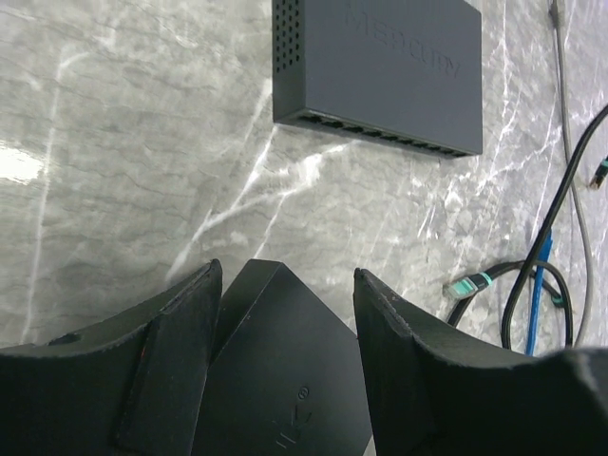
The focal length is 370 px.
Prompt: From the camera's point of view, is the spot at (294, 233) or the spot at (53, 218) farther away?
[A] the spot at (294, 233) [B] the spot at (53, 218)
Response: A

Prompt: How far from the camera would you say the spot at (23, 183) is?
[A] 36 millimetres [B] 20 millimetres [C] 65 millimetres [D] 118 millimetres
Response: D

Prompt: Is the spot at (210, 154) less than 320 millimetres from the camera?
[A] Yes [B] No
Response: A

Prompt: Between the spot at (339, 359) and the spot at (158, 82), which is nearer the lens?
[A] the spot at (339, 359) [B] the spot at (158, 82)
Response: B

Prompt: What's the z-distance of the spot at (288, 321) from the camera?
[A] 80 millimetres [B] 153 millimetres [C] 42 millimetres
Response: B

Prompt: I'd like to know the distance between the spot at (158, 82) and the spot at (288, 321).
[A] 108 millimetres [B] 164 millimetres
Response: A

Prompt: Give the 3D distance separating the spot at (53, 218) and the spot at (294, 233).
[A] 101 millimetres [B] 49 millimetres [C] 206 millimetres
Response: A

